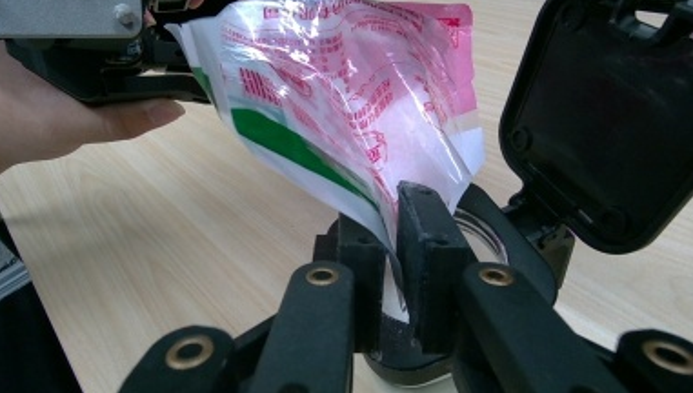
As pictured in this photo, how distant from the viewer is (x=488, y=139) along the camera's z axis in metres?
0.316

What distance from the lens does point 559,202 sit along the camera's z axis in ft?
0.483

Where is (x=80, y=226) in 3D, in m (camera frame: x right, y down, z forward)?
(-0.216, 0.024, 0.323)

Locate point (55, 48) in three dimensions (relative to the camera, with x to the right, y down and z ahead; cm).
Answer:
(-11.6, -5.9, 15.7)

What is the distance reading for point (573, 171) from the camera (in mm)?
139

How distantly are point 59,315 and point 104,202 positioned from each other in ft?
0.350

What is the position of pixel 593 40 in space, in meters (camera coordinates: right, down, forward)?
(0.078, -0.049, 0.122)

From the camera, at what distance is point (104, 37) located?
12.3cm

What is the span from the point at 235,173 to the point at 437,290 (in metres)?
0.285

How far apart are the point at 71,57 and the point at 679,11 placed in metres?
0.205

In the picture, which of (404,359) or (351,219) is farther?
(404,359)

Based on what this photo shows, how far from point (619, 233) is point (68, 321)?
30.8cm

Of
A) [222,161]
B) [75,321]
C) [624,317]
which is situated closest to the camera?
[624,317]

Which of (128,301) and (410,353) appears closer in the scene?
(410,353)

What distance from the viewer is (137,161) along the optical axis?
0.376 meters

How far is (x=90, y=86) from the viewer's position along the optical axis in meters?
0.166

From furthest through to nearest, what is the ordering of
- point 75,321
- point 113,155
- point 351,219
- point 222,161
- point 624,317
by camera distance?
point 113,155, point 222,161, point 75,321, point 624,317, point 351,219

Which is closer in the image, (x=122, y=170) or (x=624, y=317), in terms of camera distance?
(x=624, y=317)

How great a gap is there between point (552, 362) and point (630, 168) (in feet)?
0.305

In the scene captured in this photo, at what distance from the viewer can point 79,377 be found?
23.0 cm

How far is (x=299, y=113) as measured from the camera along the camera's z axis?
92 millimetres

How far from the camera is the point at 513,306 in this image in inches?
2.53
